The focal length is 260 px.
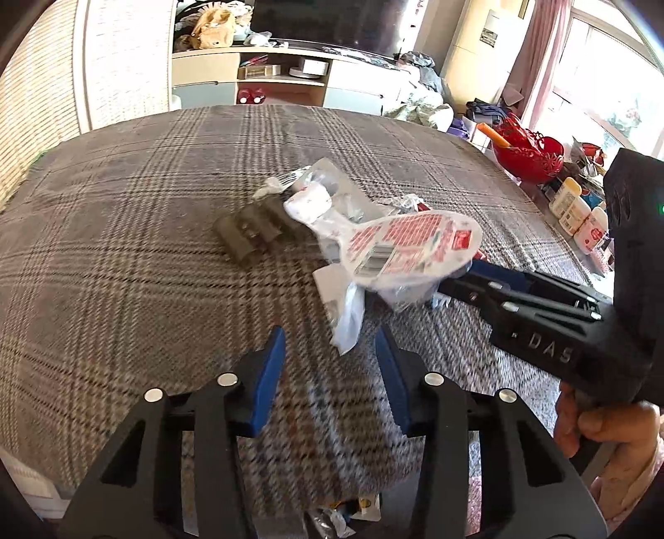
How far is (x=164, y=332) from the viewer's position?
0.120m

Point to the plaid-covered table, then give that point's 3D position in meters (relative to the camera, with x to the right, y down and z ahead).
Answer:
(124,231), at (-0.168, -0.029, 0.155)

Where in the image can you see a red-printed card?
[409,245]

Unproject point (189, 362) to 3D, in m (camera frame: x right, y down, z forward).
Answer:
(-0.076, 0.051, 0.114)

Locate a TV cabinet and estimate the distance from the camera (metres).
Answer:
[286,79], 1.134 metres

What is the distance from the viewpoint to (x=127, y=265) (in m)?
0.138

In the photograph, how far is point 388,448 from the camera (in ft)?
0.350

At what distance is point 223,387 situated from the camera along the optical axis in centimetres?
7.0

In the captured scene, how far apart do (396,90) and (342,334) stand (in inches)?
63.89

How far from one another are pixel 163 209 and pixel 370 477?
9.41 inches

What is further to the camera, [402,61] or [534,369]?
[402,61]

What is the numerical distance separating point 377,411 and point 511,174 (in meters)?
0.633

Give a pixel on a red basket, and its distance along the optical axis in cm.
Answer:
[529, 156], 40.7 cm

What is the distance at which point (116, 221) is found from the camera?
0.159 m

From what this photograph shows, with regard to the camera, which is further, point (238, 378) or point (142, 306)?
point (142, 306)

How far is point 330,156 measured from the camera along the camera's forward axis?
284 mm

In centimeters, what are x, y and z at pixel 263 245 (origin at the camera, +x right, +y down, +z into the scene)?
(-4.7, -1.6, 17.1)

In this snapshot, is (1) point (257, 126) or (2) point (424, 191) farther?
(1) point (257, 126)

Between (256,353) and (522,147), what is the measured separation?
633 mm

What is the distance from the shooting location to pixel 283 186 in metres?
0.187

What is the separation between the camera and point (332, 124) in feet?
1.209
